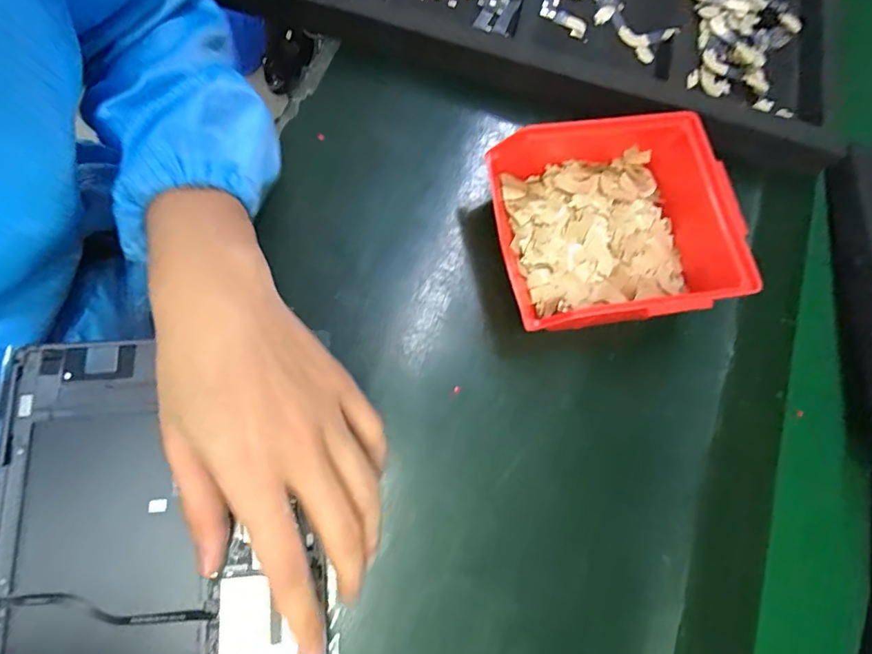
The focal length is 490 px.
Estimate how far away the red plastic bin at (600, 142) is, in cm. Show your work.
Edge pixels: (496, 237), (736, 198)
True span ≈ 15.3 cm
Apparent span = √((736 − 496)² + (237 − 198)²) = 243 px
Distance = focal length × true span / apparent span = 490 × 15.3 / 243 = 30.9 cm
